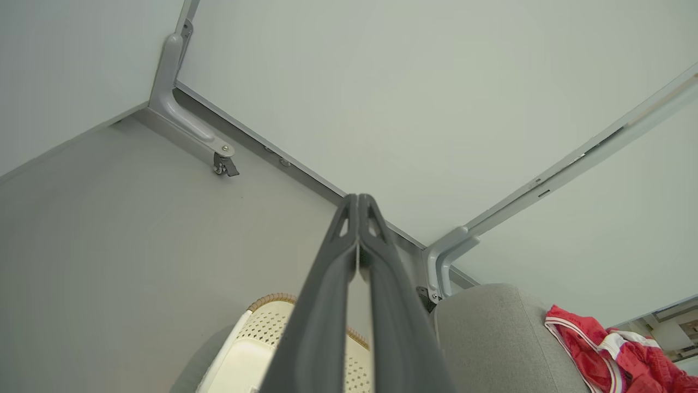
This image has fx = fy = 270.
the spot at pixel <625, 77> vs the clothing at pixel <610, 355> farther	spot at pixel <625, 77>
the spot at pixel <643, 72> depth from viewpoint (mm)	569
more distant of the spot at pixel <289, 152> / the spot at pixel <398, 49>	spot at pixel <289, 152>
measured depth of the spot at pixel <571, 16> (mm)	524
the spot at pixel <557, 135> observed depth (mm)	679
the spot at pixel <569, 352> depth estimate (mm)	499
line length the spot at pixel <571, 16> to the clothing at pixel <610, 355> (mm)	655
